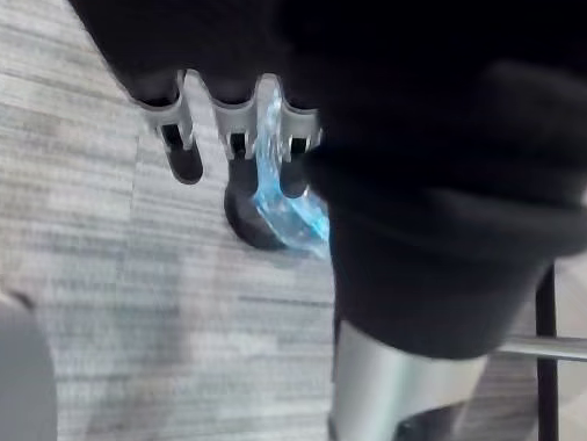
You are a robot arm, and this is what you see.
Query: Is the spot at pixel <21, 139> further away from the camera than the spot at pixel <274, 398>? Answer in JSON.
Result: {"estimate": false}
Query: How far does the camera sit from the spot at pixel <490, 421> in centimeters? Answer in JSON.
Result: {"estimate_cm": 77.1}
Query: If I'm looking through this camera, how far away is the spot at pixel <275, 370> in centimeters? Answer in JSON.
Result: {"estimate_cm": 58.3}
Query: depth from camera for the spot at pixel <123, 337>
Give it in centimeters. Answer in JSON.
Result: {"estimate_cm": 49.9}
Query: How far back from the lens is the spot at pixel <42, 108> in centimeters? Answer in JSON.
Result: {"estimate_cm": 49.4}
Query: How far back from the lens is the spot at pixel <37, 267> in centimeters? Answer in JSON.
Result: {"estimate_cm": 46.6}
